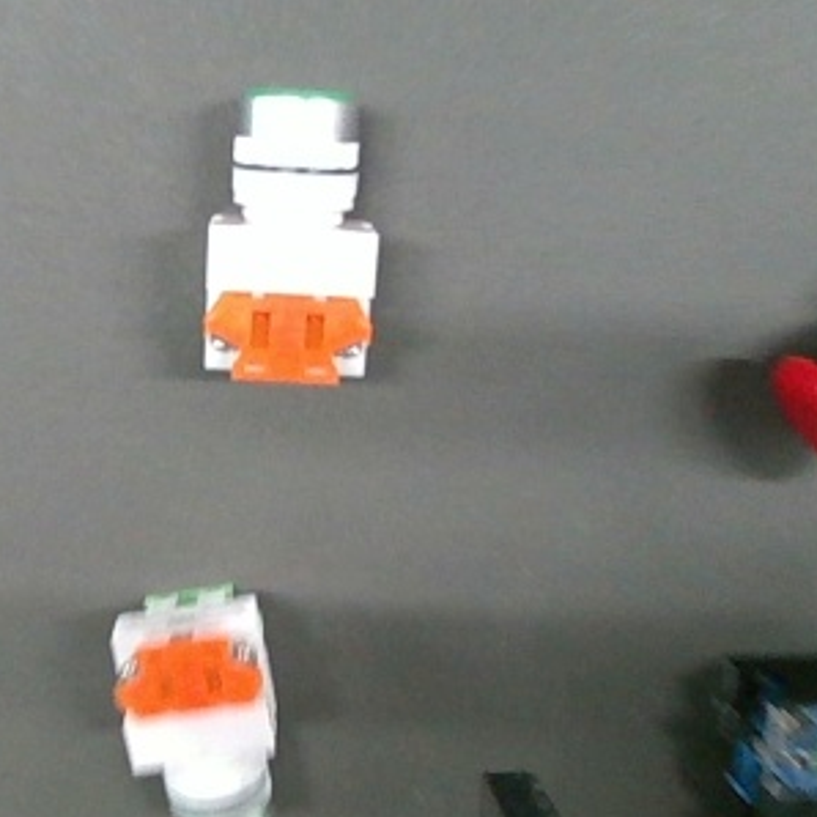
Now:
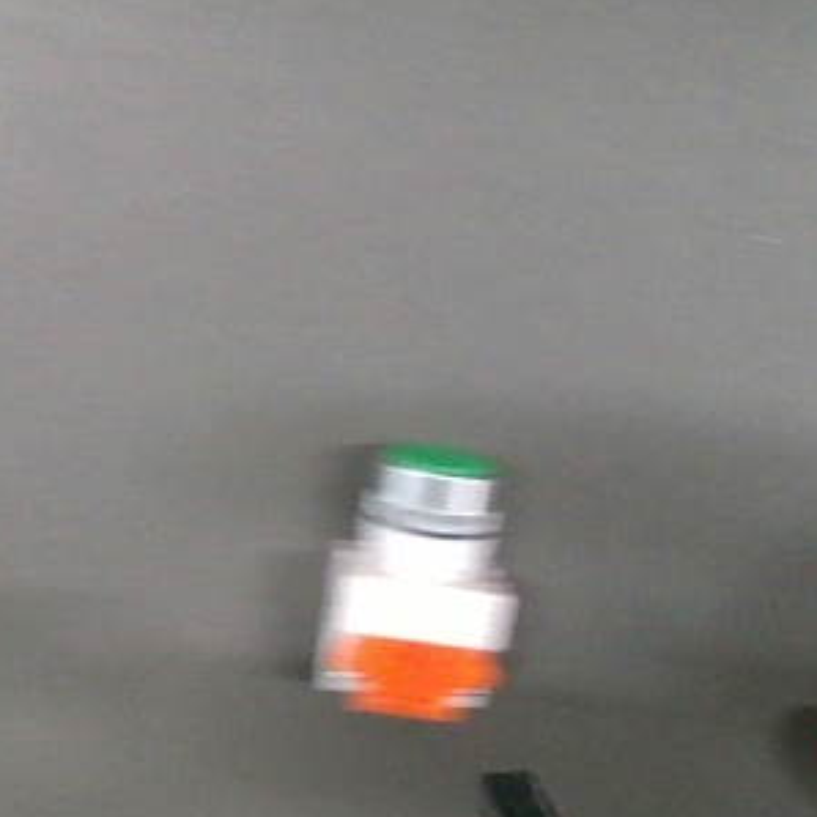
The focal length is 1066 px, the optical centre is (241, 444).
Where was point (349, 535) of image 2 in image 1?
[229, 207]
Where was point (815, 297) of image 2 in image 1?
out of view
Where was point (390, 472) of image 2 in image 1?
[257, 105]
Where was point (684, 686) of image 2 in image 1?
[599, 346]
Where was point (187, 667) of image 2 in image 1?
[69, 375]
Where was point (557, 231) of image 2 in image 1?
out of view
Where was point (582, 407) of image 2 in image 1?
[460, 35]
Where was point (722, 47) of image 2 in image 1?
out of view
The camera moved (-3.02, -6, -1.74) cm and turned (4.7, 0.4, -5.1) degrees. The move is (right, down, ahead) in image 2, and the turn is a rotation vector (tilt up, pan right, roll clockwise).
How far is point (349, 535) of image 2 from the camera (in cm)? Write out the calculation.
Match in image 1: (229, 207)
Lens distortion: small
Without the rotation = (229, 207) rotated by (-4.7, -0.4, 5.1) degrees = (239, 297)
Parallax in y = 297 - 535 = -238 px
Pixels from centre = 297 - 444 = -147 px
Depth = (focal length * move down - pixels from centre * move ahead) / parallax = (1066 * (-6) - (-147) * (-1.74)) / (-238) = (-6396 - 255.78) / (-238) = -6651.78 / (-238) = 27.9 cm
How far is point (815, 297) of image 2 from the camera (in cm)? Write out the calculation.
Match in image 1: out of view, so can't triangulate
Depth ~ 26.2 cm
